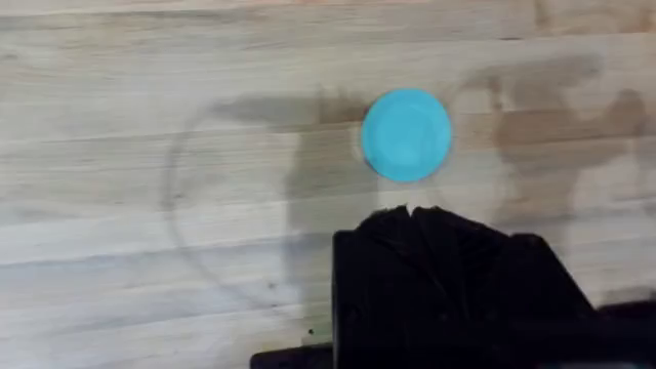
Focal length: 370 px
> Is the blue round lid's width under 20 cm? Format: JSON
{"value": true}
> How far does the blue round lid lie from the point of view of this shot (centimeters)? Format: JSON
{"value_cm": 47.1}
